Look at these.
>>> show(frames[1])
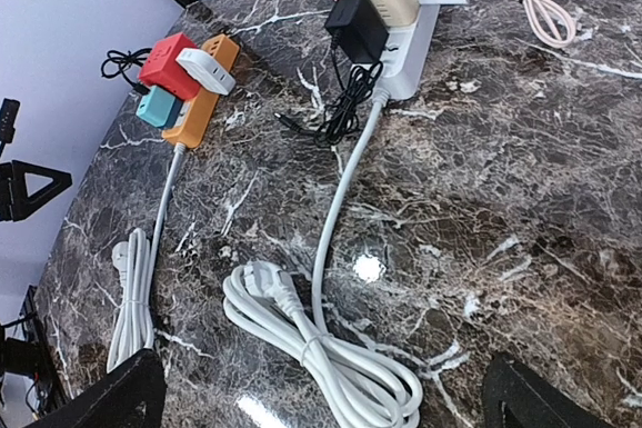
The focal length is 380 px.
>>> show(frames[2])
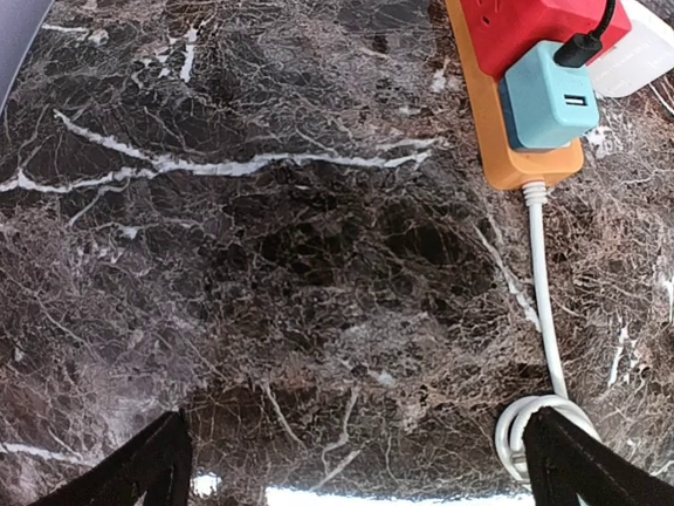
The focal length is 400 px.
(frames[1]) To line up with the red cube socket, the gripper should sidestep left.
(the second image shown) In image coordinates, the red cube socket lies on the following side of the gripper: right.
